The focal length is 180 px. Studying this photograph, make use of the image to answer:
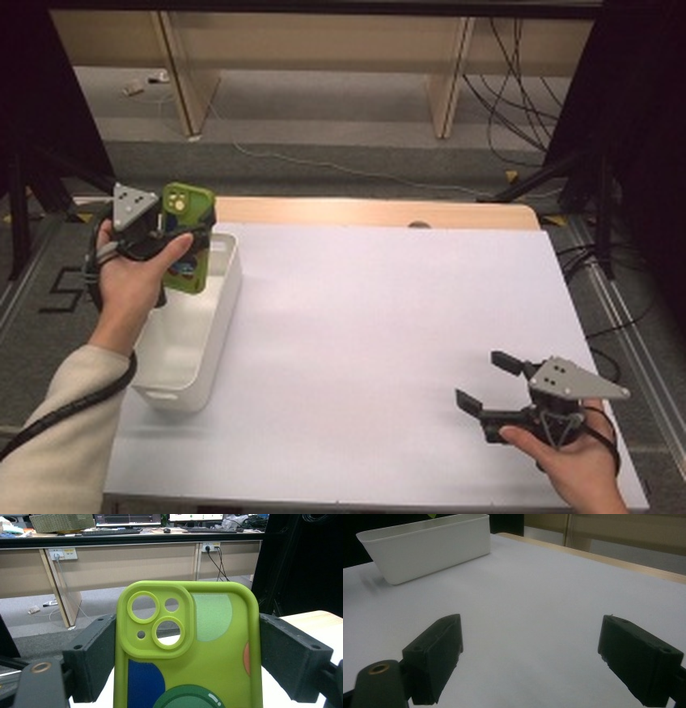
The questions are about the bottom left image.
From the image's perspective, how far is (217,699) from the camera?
3.47 inches

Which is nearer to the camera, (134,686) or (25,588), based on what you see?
(134,686)

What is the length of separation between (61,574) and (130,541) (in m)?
0.677

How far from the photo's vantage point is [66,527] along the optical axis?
1.276 m

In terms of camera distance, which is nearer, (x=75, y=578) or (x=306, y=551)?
(x=306, y=551)

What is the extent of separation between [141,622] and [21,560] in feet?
5.091

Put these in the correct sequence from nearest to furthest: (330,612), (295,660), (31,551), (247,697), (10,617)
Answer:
(295,660) → (247,697) → (330,612) → (31,551) → (10,617)

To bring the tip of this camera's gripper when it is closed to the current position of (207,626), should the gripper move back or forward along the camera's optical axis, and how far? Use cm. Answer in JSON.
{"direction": "back", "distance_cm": 2.2}

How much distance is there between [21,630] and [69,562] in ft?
2.563

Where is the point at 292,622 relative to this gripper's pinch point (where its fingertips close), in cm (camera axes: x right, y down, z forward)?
(35.3, 2.7, 40.9)

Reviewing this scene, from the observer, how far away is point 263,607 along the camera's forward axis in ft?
4.676

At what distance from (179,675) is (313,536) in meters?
1.399

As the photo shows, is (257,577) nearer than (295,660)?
No

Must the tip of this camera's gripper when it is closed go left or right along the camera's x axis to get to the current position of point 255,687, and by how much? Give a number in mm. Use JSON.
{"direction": "right", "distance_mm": 33}

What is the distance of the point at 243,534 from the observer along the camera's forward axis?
1.183 m

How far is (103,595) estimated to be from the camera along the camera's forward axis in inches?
81.88

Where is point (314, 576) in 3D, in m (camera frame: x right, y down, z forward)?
(0.910, -0.220, 1.109)

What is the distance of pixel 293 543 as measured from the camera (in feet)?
3.781

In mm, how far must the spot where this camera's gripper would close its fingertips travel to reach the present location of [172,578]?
1565

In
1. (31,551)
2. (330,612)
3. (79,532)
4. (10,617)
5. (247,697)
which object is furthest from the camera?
(10,617)

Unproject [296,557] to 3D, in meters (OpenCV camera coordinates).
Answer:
(0.852, -0.363, 1.186)

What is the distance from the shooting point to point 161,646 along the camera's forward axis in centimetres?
8.9

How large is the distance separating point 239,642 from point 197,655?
0.074 feet

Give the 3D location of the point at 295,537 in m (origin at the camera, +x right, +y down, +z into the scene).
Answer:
(0.810, -0.484, 1.135)

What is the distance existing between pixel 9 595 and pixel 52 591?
10.72 inches

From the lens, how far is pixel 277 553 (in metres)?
1.225

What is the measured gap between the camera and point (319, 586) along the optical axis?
3.588 feet
